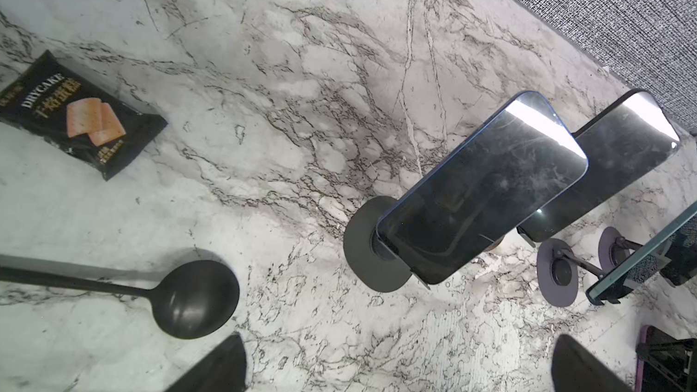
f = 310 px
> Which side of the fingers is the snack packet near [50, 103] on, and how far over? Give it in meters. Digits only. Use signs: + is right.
-0.211
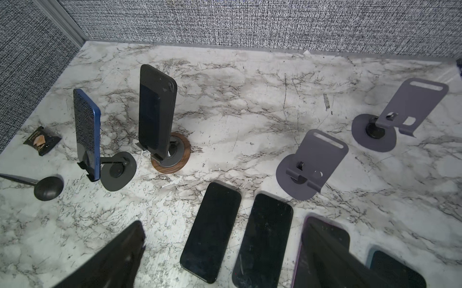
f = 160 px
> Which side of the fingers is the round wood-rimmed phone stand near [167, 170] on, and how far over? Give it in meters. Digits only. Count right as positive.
-0.130
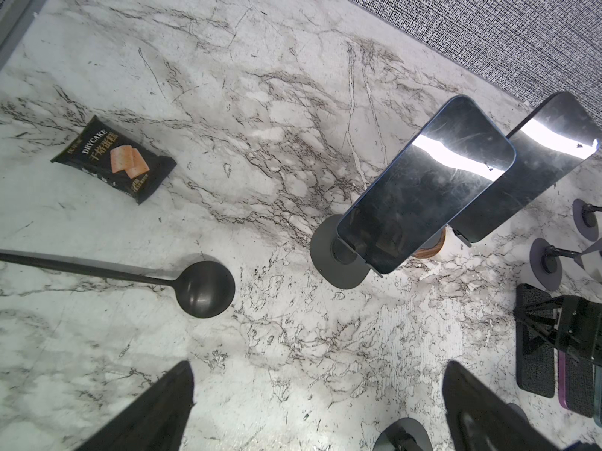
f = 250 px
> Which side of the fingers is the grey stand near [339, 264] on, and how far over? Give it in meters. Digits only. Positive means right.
0.031
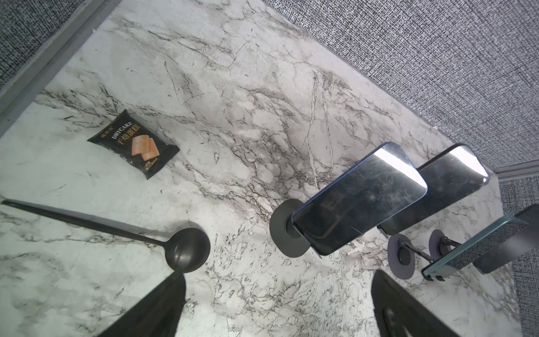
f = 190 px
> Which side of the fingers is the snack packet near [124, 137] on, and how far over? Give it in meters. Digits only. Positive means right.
-0.176
